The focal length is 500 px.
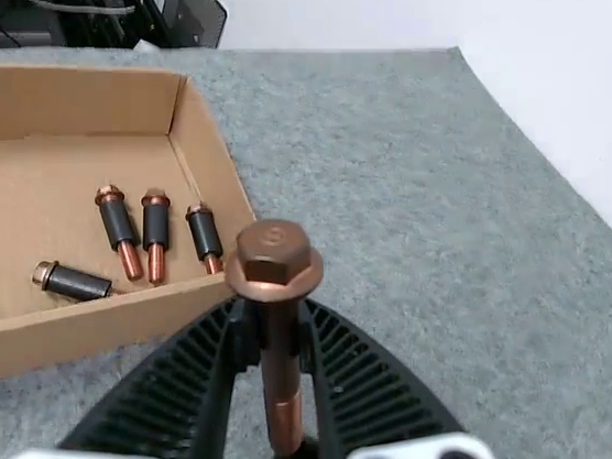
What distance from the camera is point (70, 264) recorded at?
0.358 meters

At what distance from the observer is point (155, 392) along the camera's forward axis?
0.094 m

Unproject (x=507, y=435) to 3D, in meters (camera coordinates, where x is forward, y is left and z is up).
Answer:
(0.375, -0.148, -0.151)

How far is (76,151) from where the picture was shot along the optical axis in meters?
0.408

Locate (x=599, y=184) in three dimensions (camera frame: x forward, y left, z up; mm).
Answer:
(602, -346, 53)

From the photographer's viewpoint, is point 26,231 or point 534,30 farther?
point 534,30

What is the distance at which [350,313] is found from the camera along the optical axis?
401 mm

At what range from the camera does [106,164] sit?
1.347 ft

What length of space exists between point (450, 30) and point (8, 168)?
0.618 metres

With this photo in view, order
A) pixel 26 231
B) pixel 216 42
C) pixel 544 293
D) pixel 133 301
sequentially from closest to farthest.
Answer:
pixel 133 301 < pixel 26 231 < pixel 544 293 < pixel 216 42

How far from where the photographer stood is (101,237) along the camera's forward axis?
1.244 feet

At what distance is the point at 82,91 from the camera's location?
0.384m

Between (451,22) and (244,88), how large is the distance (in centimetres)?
36.3

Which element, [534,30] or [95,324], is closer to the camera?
[95,324]

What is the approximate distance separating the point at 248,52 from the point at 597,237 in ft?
1.474

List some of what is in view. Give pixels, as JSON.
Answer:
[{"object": "bolt", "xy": [275, 346]}]

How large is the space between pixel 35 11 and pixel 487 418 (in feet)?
5.812

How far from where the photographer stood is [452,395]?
38.2cm
